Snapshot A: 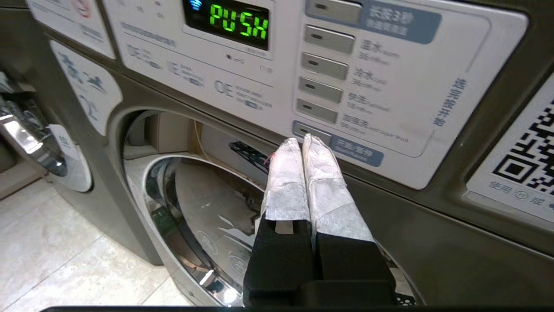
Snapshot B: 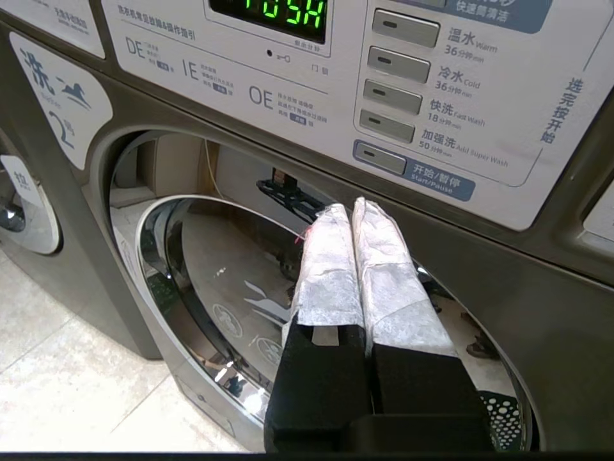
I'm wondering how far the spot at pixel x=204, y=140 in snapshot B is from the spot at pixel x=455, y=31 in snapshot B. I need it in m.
0.213 m.

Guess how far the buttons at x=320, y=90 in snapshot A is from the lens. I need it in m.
0.175 m.

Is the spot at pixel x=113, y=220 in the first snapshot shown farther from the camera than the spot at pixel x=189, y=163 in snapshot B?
Yes.

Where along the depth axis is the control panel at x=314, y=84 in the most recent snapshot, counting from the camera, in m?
0.212 m.

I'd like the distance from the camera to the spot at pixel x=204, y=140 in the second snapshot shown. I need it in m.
0.324 m.

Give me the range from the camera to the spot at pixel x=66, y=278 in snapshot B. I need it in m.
0.959 m.

